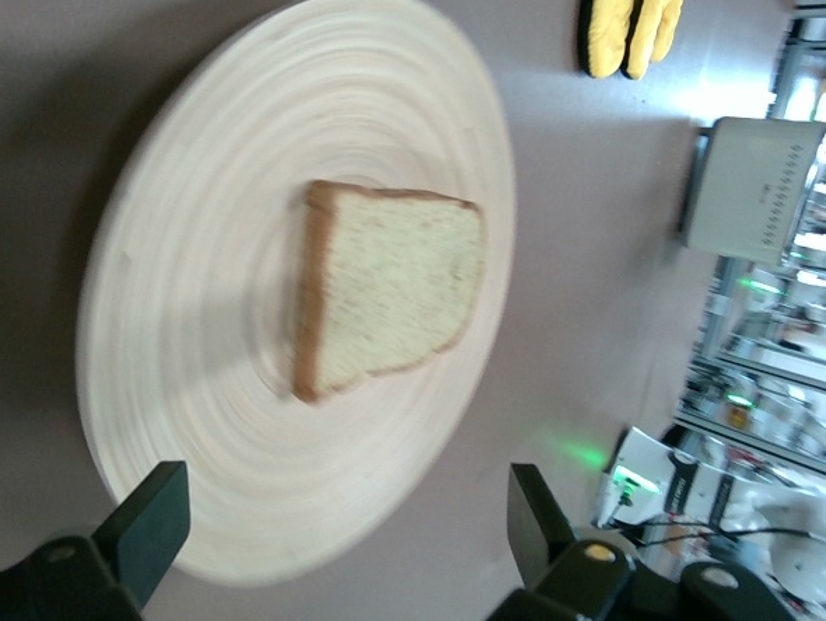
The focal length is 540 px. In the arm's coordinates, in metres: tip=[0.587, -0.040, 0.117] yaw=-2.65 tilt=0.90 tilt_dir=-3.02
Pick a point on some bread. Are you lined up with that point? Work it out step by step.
Bread: at (395, 255)
Going straight down, the gripper lands at: (167, 381)
Offset right in the picture ≈ 0.143 m
Offset up in the picture ≈ 0.021 m
Picture right, in the arm's axes = (cos(yaw), sin(yaw)) = (cos(-2.65), sin(-2.65)) = (-0.882, -0.472)
Picture up, in the arm's axes = (-sin(yaw), cos(yaw)) = (0.472, -0.882)
Move = offset right × picture right + offset up × picture up = 0.143 × (-0.882, -0.472) + 0.021 × (0.472, -0.882) = (-0.116, -0.086) m
Target = tip + move = (0.587, -0.040) + (-0.116, -0.086) = (0.471, -0.126) m
Distance to move = √((-0.116)² + (-0.086)²) = 0.144 m
Lined up (within 0.02 m)? 0.144 ≥ 0.02, so no
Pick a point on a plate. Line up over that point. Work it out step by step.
Plate: at (357, 87)
Going straight down, the gripper lands at: (167, 381)
Offset right in the picture ≈ 0.123 m
Offset up in the picture ≈ 0.113 m
Picture right, in the arm's axes = (cos(yaw), sin(yaw)) = (cos(-2.65), sin(-2.65)) = (-0.882, -0.472)
Picture up, in the arm's axes = (-sin(yaw), cos(yaw)) = (0.472, -0.882)
Move = offset right × picture right + offset up × picture up = 0.123 × (-0.882, -0.472) + 0.113 × (0.472, -0.882) = (-0.055, -0.158) m
Target = tip + move = (0.587, -0.040) + (-0.055, -0.158) = (0.532, -0.198) m
Distance to move = √((-0.055)² + (-0.158)²) = 0.167 m
Already lined up (within 0.02 m)? 0.167 ≥ 0.02, so no
